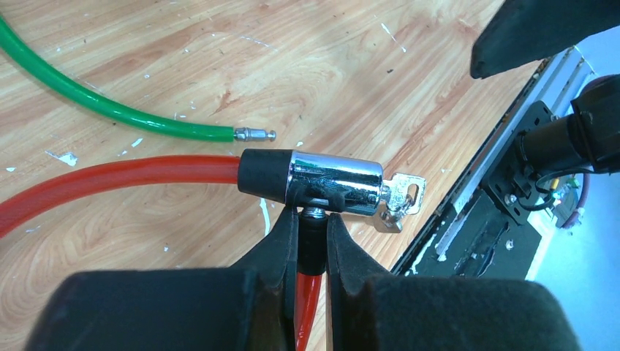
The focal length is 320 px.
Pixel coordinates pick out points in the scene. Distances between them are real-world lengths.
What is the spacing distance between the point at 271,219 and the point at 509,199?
27.6cm

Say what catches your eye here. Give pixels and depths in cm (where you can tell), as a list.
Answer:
- chrome lock cylinder [336, 179]: 12.9 cm
- silver key [402, 197]: 13.6 cm
- red cable [110, 179]

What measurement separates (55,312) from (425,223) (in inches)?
12.26

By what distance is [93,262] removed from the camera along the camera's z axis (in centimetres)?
19.5

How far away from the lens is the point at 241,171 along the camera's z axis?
132 mm

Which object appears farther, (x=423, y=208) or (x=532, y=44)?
(x=423, y=208)

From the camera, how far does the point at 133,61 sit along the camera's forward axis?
23.6 cm

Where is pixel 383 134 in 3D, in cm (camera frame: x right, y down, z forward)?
(6.8, -4.5, 31.7)

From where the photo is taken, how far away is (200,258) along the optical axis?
220 millimetres

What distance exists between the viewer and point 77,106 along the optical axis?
0.21 meters

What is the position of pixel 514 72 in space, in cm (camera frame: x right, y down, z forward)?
(28.4, -15.2, 44.7)

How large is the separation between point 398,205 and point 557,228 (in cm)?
37.1

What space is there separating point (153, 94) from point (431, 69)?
0.30m

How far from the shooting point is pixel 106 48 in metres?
0.23

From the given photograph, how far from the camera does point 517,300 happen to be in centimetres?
3.2

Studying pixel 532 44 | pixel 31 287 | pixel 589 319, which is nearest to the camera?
pixel 532 44

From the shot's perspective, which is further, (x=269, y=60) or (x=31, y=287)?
(x=269, y=60)

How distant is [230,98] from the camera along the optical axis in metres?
0.26
